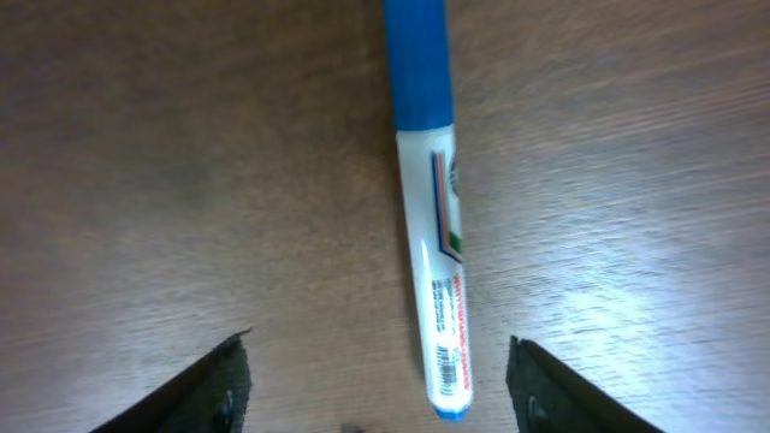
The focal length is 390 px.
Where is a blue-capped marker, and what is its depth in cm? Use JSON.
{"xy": [430, 241], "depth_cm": 11.0}
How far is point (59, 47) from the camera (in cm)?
11.1
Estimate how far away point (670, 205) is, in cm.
11.7
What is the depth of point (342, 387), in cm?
15.2
